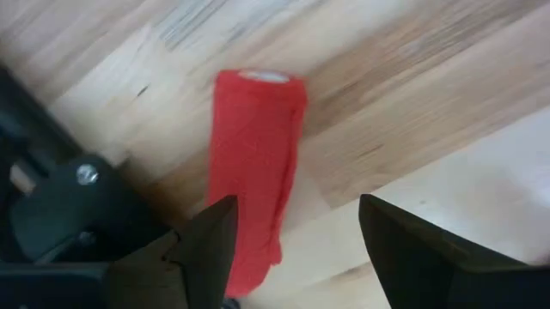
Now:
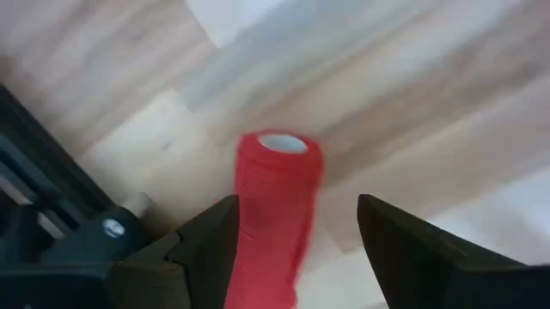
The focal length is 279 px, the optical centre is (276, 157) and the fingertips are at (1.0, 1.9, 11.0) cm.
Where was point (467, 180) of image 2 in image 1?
[458, 127]
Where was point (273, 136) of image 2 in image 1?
[255, 71]
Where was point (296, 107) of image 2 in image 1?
[281, 45]
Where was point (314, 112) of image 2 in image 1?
[298, 51]
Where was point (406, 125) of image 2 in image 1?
[396, 64]
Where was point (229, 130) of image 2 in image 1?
[209, 72]
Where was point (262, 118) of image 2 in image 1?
[245, 56]
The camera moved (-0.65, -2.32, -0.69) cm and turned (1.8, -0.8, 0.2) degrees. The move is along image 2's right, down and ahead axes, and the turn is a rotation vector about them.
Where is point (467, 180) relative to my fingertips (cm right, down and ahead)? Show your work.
Match in image 1: (458, 127)
Lens distortion: small
With the camera's turn undone = (458, 127) rotated by (-1.8, 0.8, -0.2) degrees = (463, 135)
Shift in y = 135 − 180 = -45 px
Pixels from centre = 135 − 157 = -22 px
Depth = (focal length × move down − pixels from centre × move ahead) / shift = (279 × (-2.32) − (-22) × (-0.69)) / (-45) = (-647.28 − 15.18) / (-45) = -662.46 / (-45) = 14.7 cm
Right of the camera ≈ 10.2 cm
Down from the camera ≈ 1.3 cm
From the fingertips = (right, down, depth) − fingertips = (10.2, 1.3, 14.7) − (1.0, 1.9, 11.0) = (9.2, -0.6, 3.7) cm
Between the fingers? no
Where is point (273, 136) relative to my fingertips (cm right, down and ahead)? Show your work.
Match in image 1: (255, 71)
Lens distortion: small
With the camera's turn undone = (255, 71) rotated by (-1.8, 0.8, -0.2) degrees = (259, 81)
Shift in y = 81 − 136 = -55 px
Pixels from centre = 81 − 157 = -76 px
Depth = (focal length × move down − pixels from centre × move ahead) / shift = (279 × (-2.32) − (-76) × (-0.69)) / (-55) = (-647.28 − 52.44) / (-55) = -699.72 / (-55) = 12.7 cm
Right of the camera = (x − centre x) × depth / focal length = (273 − 276) × 12.7 / 279 = -0.1 cm
Down from the camera = (y − centre y) × depth / focal length = (136 − 157) × 12.7 / 279 = -1.0 cm
From the fingertips = (right, down, depth) − fingertips = (-0.1, -1.0, 12.7) − (1.0, 1.9, 11.0) = (-1.1, -2.9, 1.7) cm
Between the fingers? no
